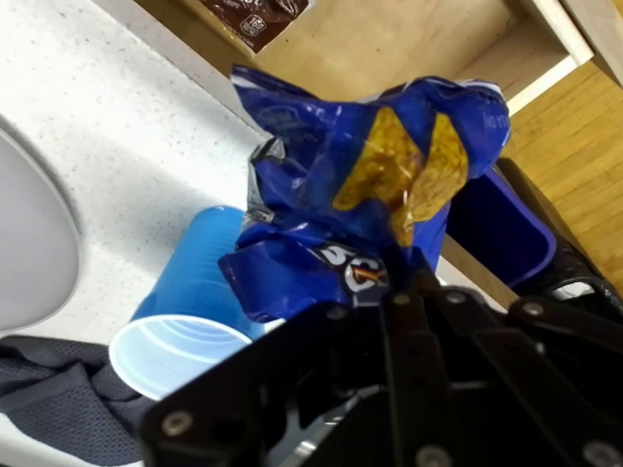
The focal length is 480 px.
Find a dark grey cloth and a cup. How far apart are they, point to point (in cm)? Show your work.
Dark grey cloth: at (44, 380), depth ≈ 44.8 cm
Cup: at (151, 347), depth ≈ 30.1 cm
Gap in the image plane ≈ 16.5 cm
Depth gap = 44.8 - 30.1 = 14.7 cm
Straight-line distance = sqrt(gap in the image plane^2 + depth gap^2) = sqrt(16.5^2 + 14.7^2) = 22.1 cm
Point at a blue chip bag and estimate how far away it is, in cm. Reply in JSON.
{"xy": [365, 164], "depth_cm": 14.4}
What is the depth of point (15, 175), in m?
0.336
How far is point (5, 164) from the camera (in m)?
0.330
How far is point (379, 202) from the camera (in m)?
0.148
